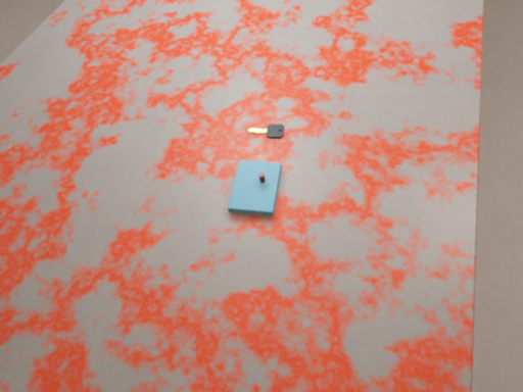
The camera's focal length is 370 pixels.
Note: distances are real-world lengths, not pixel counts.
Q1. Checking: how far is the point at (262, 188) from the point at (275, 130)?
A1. approximately 4 inches

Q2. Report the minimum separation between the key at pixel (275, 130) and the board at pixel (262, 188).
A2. approximately 2 inches

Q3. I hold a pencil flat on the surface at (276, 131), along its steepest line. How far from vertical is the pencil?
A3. approximately 89°

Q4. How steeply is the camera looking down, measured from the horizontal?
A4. approximately 56°

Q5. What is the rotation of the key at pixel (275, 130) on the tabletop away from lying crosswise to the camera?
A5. approximately 8°

